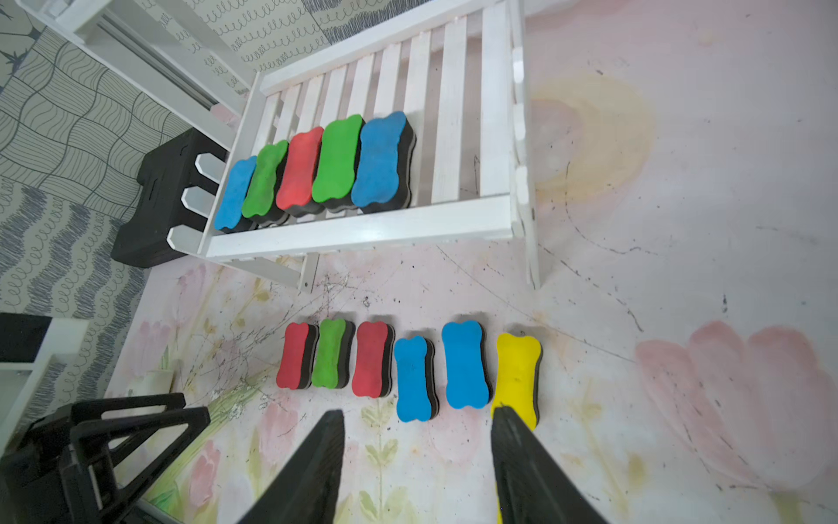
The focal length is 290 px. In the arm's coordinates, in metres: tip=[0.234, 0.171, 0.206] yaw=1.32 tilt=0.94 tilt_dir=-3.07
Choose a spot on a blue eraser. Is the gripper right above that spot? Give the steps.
Blue eraser: pixel (469, 386)
Where the gripper would land: (505, 405)
Offset right in the image ≈ -0.025 m
Offset up in the image ≈ 0.014 m
Image right, in the arm's axes = (cos(yaw), sin(yaw)) = (cos(1.32), sin(1.32)) = (0.248, 0.969)
Image up, in the arm's axes = (-sin(yaw), cos(yaw)) = (-0.969, 0.248)
Move = offset right * image right + offset up * image up = -0.025 * (0.248, 0.969) + 0.014 * (-0.969, 0.248) = (-0.020, -0.021) m
Target = tip + move = (0.234, 0.171) + (-0.020, -0.021) = (0.214, 0.150) m
Length of the move = sqrt((-0.020)^2 + (-0.021)^2) = 0.029 m
Lined up (within 0.02 m)? 0.029 >= 0.02, so no
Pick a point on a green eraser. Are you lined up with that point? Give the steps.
Green eraser: pixel (330, 375)
Where the gripper would land: (505, 405)
Offset right in the image ≈ -0.180 m
Offset up in the image ≈ 0.024 m
Image right, in the arm's axes = (cos(yaw), sin(yaw)) = (cos(1.32), sin(1.32)) = (0.248, 0.969)
Image up, in the arm's axes = (-sin(yaw), cos(yaw)) = (-0.969, 0.248)
Move = offset right * image right + offset up * image up = -0.180 * (0.248, 0.969) + 0.024 * (-0.969, 0.248) = (-0.068, -0.168) m
Target = tip + move = (0.234, 0.171) + (-0.068, -0.168) = (0.166, 0.003) m
Length of the move = sqrt((-0.068)^2 + (-0.168)^2) = 0.181 m
Lined up (within 0.02 m)? 0.181 >= 0.02, so no
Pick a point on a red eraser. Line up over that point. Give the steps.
Red eraser: pixel (301, 333)
Where the gripper would land: (505, 405)
Offset right in the image ≈ -0.229 m
Offset up in the image ≈ 0.069 m
Image right, in the arm's axes = (cos(yaw), sin(yaw)) = (cos(1.32), sin(1.32)) = (0.248, 0.969)
Image up, in the arm's axes = (-sin(yaw), cos(yaw)) = (-0.969, 0.248)
Move = offset right * image right + offset up * image up = -0.229 * (0.248, 0.969) + 0.069 * (-0.969, 0.248) = (-0.124, -0.205) m
Target = tip + move = (0.234, 0.171) + (-0.124, -0.205) = (0.110, -0.034) m
Length of the move = sqrt((-0.124)^2 + (-0.205)^2) = 0.240 m
Lined up before the move (within 0.02 m)? 0.240 >= 0.02, so no
